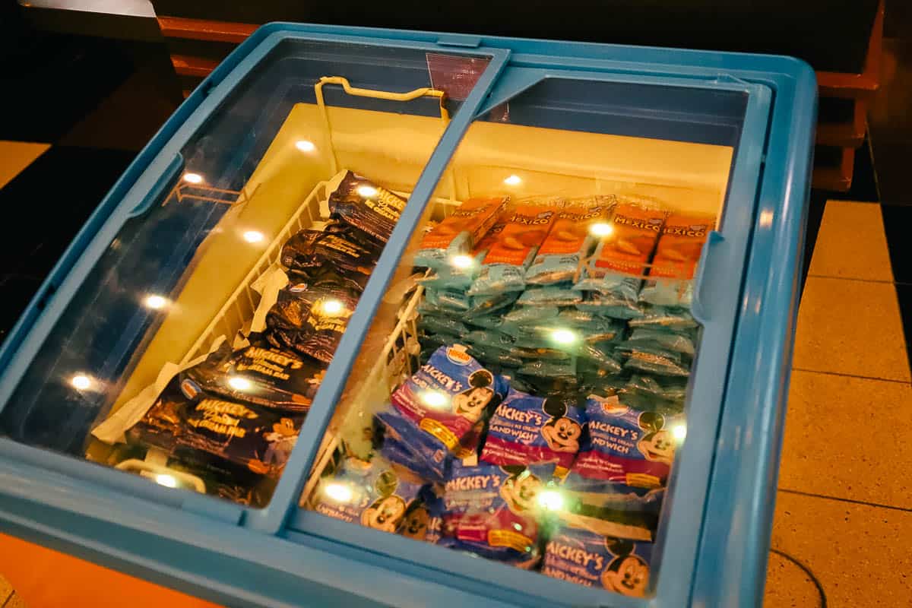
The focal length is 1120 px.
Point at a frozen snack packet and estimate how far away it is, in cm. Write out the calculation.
Position in the image: (218, 428)
Endpoints: (145, 415), (295, 442)
Size in pixels = √((295 − 145)² + (442 − 415)²) = 152 px
True size ≈ 15.8 cm
Distance = focal length × true size ÷ size in pixels = 1120 × 15.8 ÷ 152 = 116.4 cm
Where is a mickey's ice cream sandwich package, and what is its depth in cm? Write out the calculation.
Position in the image: (438, 410)
Endpoints: (397, 461), (477, 361)
Size in pixels = √((477 − 397)² + (461 − 361)²) = 128 px
True size ≈ 13.7 cm
Distance = focal length × true size ÷ size in pixels = 1120 × 13.7 ÷ 128 = 119.9 cm
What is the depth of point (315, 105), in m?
1.406
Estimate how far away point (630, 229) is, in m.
1.262
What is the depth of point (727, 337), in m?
1.011
